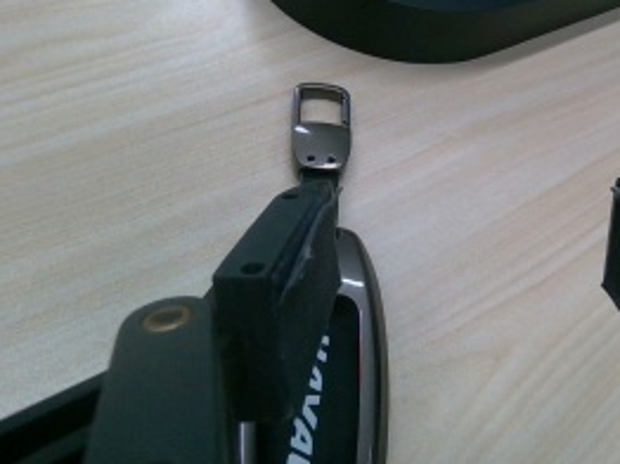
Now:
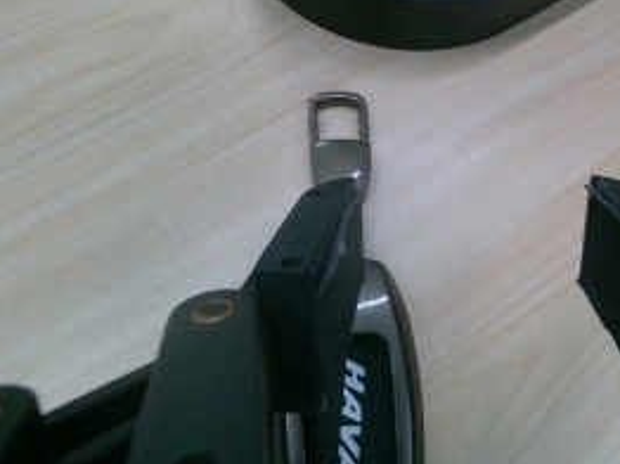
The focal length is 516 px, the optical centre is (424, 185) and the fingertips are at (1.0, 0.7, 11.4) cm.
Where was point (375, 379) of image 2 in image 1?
[339, 347]
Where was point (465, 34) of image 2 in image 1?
[447, 51]
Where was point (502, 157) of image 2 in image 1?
[478, 161]
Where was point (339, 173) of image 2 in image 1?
[317, 159]
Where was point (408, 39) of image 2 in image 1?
[393, 47]
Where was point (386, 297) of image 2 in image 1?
[362, 272]
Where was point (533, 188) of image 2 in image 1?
[507, 191]
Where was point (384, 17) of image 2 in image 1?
[373, 22]
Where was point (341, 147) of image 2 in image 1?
[323, 132]
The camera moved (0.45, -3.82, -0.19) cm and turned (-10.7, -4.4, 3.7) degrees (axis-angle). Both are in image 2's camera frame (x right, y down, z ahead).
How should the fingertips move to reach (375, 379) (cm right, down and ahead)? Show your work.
Same point in image 1: (339, 347)
Lens distortion: small
With the camera's turn undone = (339, 347) rotated by (10.7, 4.4, -3.7) degrees = (389, 249)
Shift in y = 249 - 379 = -130 px
Pixels from centre = 249 - 185 = 64 px
Depth = (focal length * move down - pixels from centre * move ahead) / shift = (516 * (-3.82) - 64 * (-0.19)) / (-130) = (-1971.12 - (-12.16)) / (-130) = -1958.96 / (-130) = 15.1 cm
Right of the camera = (x - centre x) * depth / focal length = (375 - 424) * 15.1 / 516 = -1.4 cm
Down from the camera = (y - centre y) * depth / focal length = (379 - 185) * 15.1 / 516 = 5.7 cm
Offset = (right, down, depth) - fingertips = (-1.4, 5.7, 15.1) - (1.0, 0.7, 11.4) = (-2.4, 5.0, 3.7) cm
Is that point where the fingertips would close? no
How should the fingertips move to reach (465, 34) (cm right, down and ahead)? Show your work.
Same point in image 1: (447, 51)
Lens distortion: small
With the camera's turn undone = (447, 51) rotated by (10.7, 4.4, -3.7) degrees = (477, -62)
Shift in y = -62 - 34 = -96 px
Pixels from centre = -62 - 185 = -247 px
Depth = (focal length * move down - pixels from centre * move ahead) / shift = (516 * (-3.82) - (-247) * (-0.19)) / (-96) = (-1971.12 - 46.93) / (-96) = -2018.05 / (-96) = 21.0 cm
Right of the camera = (x - centre x) * depth / focal length = (465 - 424) * 21.0 / 516 = 1.7 cm
Down from the camera = (y - centre y) * depth / focal length = (34 - 185) * 21.0 / 516 = -6.1 cm
Offset = (right, down, depth) - fingertips = (1.7, -6.1, 21.0) - (1.0, 0.7, 11.4) = (0.7, -6.8, 9.6) cm
Is that point where the fingertips would close? no
